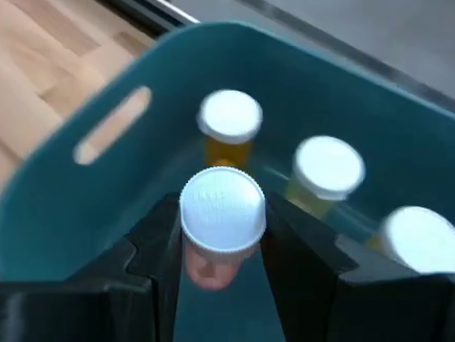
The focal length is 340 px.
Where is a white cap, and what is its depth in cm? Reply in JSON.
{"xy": [222, 201], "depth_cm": 9.6}
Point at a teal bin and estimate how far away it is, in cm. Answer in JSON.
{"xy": [448, 167], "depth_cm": 14.1}
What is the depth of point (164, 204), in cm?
9.7
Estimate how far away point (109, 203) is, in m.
0.175
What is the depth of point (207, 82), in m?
0.179
